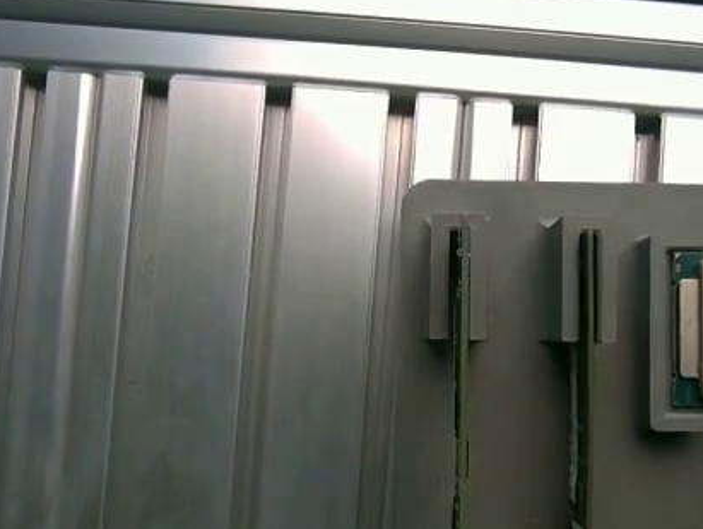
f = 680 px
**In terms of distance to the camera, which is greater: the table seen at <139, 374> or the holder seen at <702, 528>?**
the table

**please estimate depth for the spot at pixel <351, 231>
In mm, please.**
218 mm

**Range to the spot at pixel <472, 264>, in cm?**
18.4 cm

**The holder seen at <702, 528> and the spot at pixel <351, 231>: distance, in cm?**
14.2 cm

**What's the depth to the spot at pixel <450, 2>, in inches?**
8.8 in

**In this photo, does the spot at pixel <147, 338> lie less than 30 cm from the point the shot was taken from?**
yes

